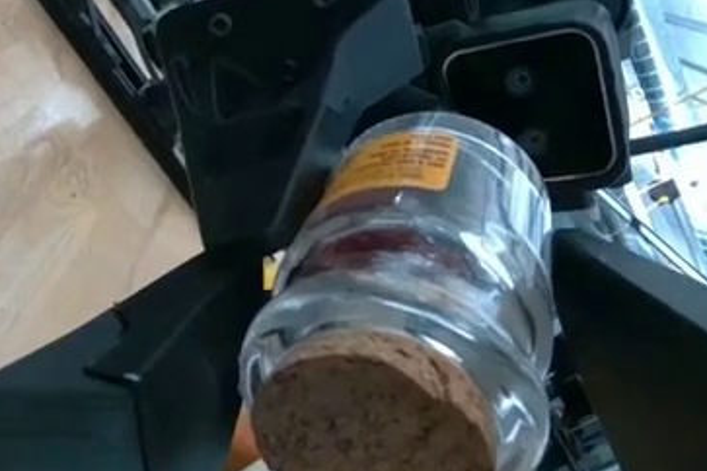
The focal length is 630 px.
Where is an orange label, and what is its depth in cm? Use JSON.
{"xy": [408, 160], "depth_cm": 9.2}
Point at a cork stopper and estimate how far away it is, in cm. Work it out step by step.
Pixel: (372, 415)
Edge pixels: (254, 411), (489, 411)
Size in pixels = 489 - 254 = 235 px
True size: about 2.5 cm
Depth = focal length * true size / size in pixels = 630 * 2.5 / 235 = 6.7 cm
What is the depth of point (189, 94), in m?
0.14
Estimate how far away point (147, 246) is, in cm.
54.0
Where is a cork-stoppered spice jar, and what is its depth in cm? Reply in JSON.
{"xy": [400, 345], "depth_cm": 6.3}
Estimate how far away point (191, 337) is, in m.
0.07
